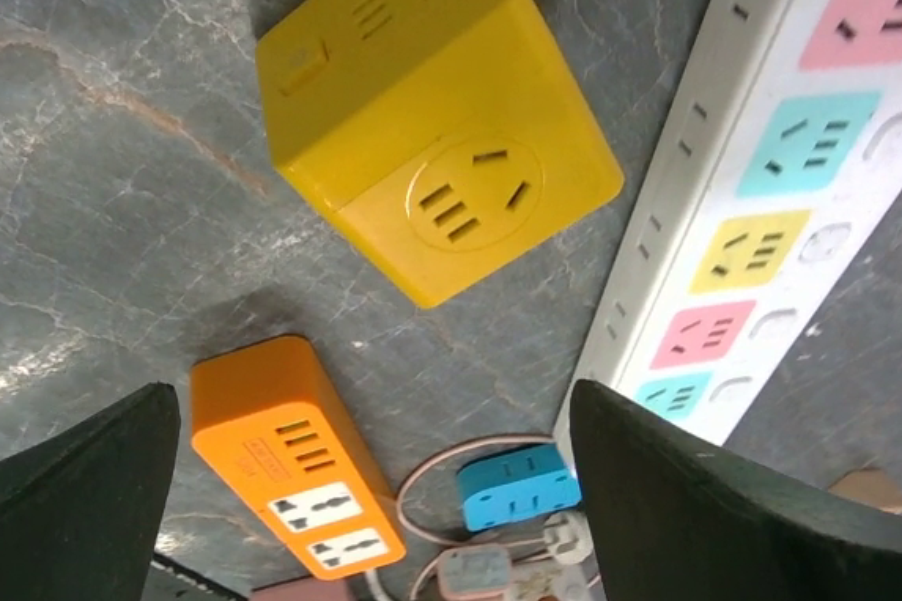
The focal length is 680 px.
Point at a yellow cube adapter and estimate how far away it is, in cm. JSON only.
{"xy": [435, 137], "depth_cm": 13.5}
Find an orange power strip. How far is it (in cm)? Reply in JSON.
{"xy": [277, 441], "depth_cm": 25.1}
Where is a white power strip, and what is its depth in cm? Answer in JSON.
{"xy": [861, 24], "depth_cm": 17.1}
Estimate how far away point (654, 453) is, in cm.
10.4
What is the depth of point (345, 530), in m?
0.316
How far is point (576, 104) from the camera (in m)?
0.138
